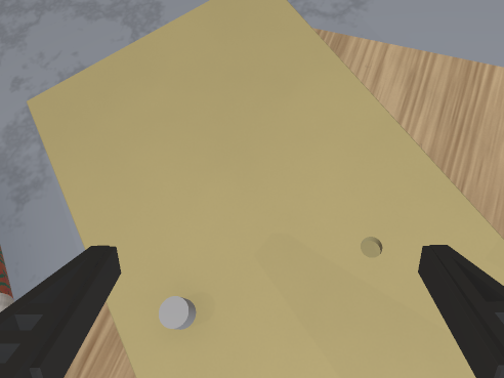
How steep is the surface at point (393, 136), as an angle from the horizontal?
0°
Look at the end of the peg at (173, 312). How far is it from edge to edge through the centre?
1 cm
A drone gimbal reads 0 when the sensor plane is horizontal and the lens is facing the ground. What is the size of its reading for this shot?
24°
